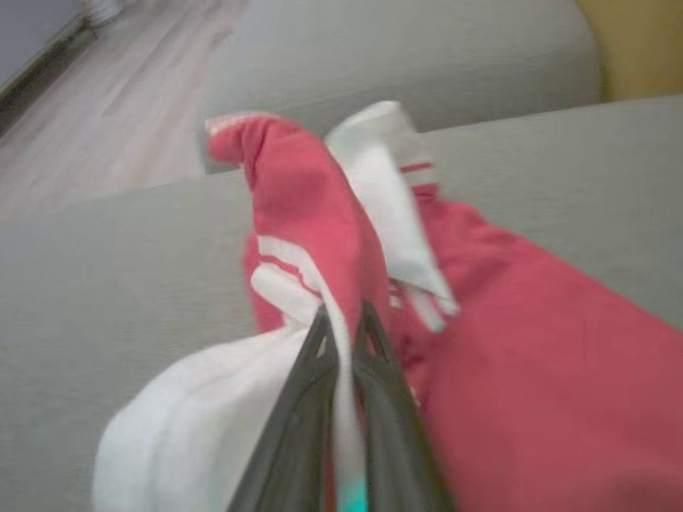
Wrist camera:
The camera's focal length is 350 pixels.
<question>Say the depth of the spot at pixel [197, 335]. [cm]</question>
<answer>I'd estimate 22.4 cm.</answer>
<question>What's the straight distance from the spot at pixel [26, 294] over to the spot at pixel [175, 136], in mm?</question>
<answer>Somewhere around 1099 mm.</answer>
